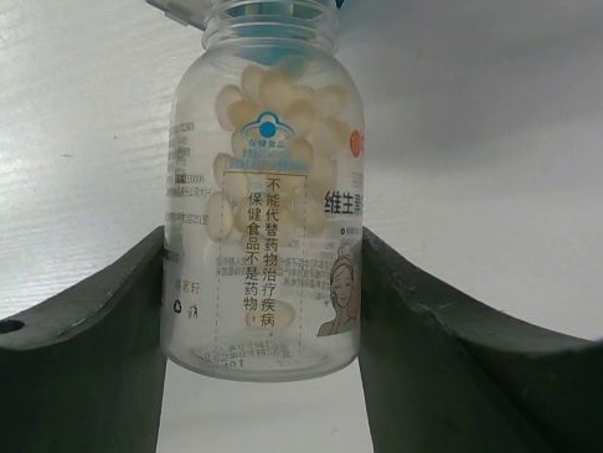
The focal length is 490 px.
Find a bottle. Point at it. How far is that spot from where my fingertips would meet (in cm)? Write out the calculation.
Where the fingertips would meet: at (262, 234), depth ≈ 14.9 cm
Bottle: at (264, 216), depth ≈ 10.4 cm
Ahead = object depth - fingertip depth = 10.4 - 14.9 = -4.5 cm
Right of the fingertips ≈ 0.1 cm
Down from the fingertips ≈ -0.9 cm
Total distance = √(ahead² + right² + down²) = √((-4.5)² + 0.1² + (-0.9)²) = 4.6 cm
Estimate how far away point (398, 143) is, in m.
0.18
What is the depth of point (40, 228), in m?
0.23
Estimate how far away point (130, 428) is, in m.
0.09
